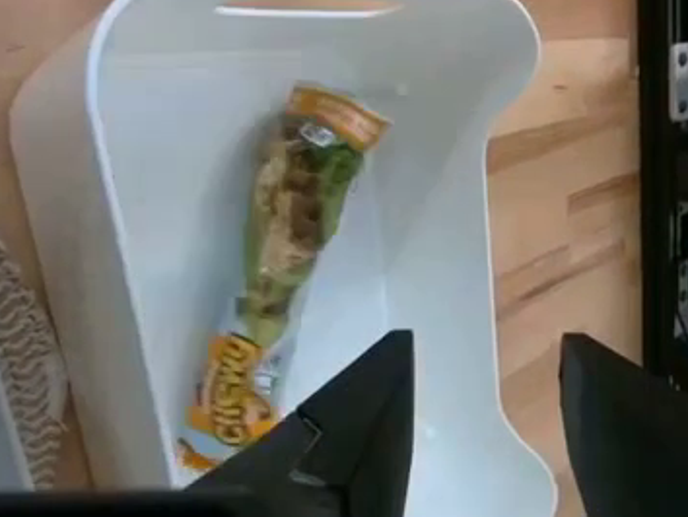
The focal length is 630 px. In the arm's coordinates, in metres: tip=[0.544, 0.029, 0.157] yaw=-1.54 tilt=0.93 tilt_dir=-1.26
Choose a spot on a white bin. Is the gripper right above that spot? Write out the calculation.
White bin: at (465, 226)
Going straight down, the gripper lands at: (136, 280)
Error right in the image ~ 0.099 m
Error up in the image ~ 0.011 m
Image right, in the arm's axes = (cos(yaw), sin(yaw)) = (cos(-1.54), sin(-1.54)) = (0.031, -1.000)
Image up, in the arm's axes = (-sin(yaw), cos(yaw)) = (1.000, 0.031)
Move = error right * image right + error up * image up = 0.099 * (0.031, -1.000) + 0.011 * (1.000, 0.031) = (0.014, -0.099) m
New position = tip + move = (0.544, 0.029) + (0.014, -0.099) = (0.558, -0.070) m
Distance to move = sqrt(0.014**2 + (-0.099)**2) = 0.100 m
Lined up (within 0.02 m)? 0.100 >= 0.02, so no
